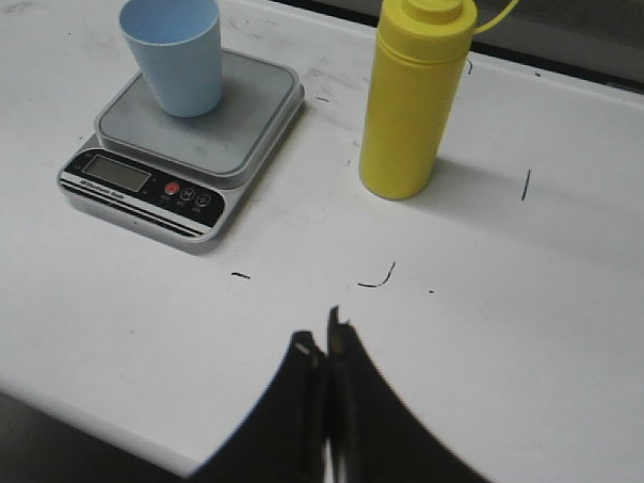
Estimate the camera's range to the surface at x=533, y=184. roughly 47.0 centimetres
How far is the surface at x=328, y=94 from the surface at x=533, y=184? roughly 21.4 centimetres
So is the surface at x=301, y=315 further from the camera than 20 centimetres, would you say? yes
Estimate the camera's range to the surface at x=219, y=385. roughly 36.2 centimetres
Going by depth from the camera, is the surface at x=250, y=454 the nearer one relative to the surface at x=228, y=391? yes
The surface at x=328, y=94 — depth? roughly 52.7 centimetres
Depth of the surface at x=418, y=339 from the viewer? roughly 38.5 centimetres
